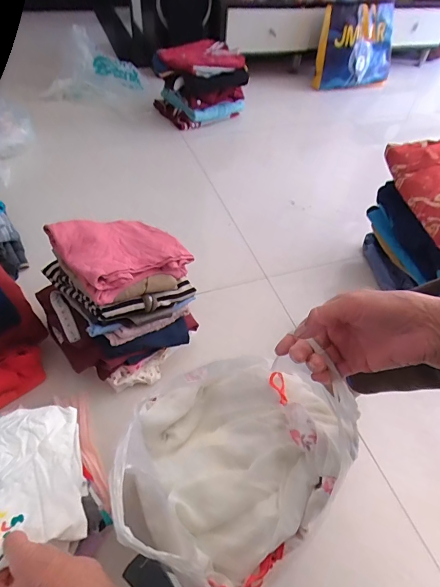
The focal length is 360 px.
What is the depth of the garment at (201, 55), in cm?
149.3
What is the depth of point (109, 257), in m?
0.62
